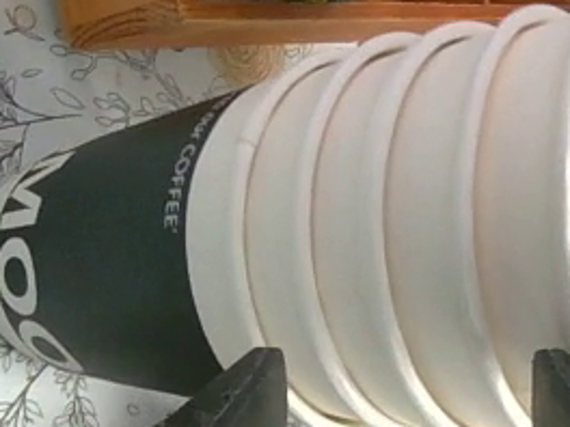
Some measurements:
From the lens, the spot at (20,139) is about 278 millimeters away.
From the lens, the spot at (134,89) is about 309 millimeters away.
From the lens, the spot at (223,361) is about 198 millimeters away.
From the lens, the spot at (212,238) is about 191 millimeters away.
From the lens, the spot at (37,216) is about 241 millimeters away.
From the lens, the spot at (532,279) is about 143 millimeters away.
